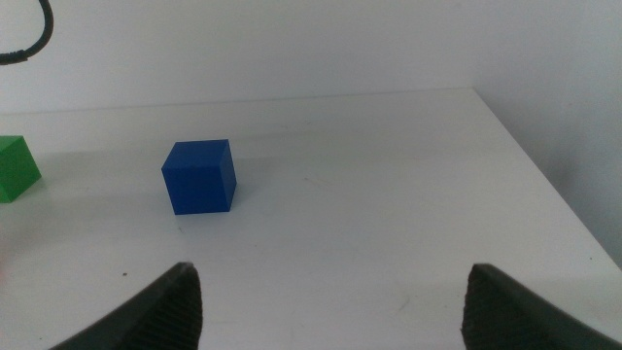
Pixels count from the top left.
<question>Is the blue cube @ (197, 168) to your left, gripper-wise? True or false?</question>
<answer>True</answer>
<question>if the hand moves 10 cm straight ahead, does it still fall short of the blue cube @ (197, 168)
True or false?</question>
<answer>True</answer>
